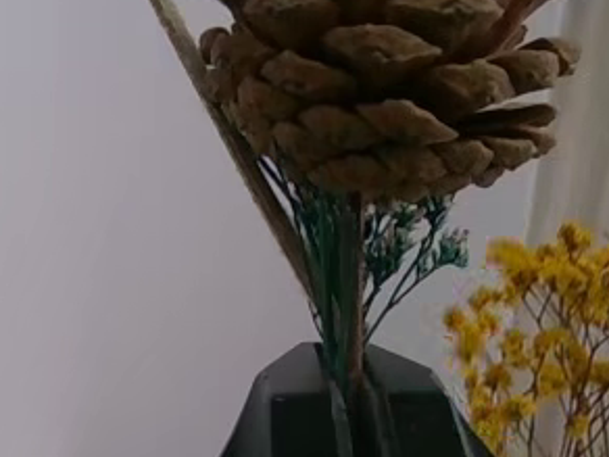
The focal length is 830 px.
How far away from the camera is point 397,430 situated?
7.5 cm

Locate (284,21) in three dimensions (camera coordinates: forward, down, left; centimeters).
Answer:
(9.0, -2.2, 0.2)

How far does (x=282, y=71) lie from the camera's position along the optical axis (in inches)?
3.50

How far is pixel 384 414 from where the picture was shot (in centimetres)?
7.8

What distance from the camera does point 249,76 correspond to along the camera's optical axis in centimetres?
9.5

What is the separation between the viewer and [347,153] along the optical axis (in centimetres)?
8.9

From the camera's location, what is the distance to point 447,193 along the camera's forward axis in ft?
0.296

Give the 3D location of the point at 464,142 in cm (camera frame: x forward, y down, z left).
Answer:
(8.8, -0.9, -1.7)

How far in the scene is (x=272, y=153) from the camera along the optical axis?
95 mm

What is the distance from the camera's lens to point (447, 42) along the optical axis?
0.289 ft

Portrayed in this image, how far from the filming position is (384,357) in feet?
0.302

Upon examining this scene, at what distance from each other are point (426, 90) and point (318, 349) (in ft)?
0.104

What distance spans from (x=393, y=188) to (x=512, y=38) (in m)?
0.022

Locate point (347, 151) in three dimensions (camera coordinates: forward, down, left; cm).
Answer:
(8.8, -0.8, -0.4)
